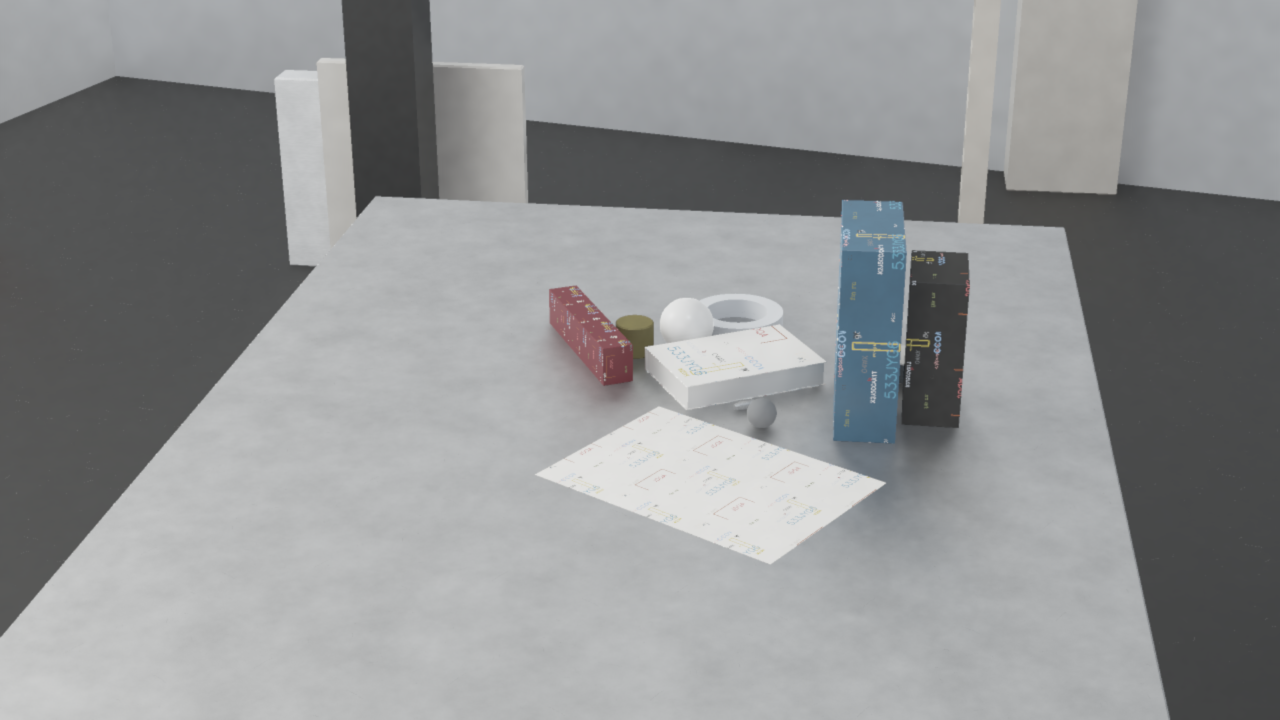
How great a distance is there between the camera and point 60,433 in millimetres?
3584

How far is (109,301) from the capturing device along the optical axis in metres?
4.219

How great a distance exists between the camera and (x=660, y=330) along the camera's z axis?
2.239 meters

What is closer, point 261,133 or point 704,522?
point 704,522

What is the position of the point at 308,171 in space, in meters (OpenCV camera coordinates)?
(-0.791, -0.450, 4.322)

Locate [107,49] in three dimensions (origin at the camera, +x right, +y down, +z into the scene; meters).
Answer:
(-1.762, -1.028, 5.991)

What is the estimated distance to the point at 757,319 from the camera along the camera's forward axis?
226.7 centimetres

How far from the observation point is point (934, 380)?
6.456 feet

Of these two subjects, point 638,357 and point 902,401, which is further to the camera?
point 638,357

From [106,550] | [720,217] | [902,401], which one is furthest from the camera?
[720,217]

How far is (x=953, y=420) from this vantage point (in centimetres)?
198.3

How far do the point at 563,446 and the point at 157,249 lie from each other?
2847mm

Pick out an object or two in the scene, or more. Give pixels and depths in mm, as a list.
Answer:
- cylinder (637, 332): 2144 mm
- ball (761, 413): 1968 mm

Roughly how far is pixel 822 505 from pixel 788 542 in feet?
0.278

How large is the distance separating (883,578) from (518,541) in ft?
1.159

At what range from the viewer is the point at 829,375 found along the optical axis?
6.940 ft

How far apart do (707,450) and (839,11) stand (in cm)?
337.1

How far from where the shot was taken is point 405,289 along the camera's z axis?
2365 mm
